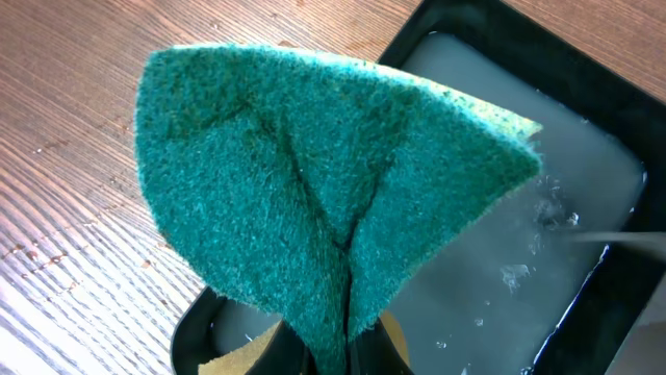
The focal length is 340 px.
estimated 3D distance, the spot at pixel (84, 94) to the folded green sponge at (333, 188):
0.25 metres.
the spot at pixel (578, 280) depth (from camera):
0.21 metres.
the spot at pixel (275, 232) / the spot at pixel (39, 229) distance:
0.24 metres.
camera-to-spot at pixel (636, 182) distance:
0.22 metres.
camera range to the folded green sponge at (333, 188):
0.07 metres.
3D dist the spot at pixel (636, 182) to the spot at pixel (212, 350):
0.29 metres.
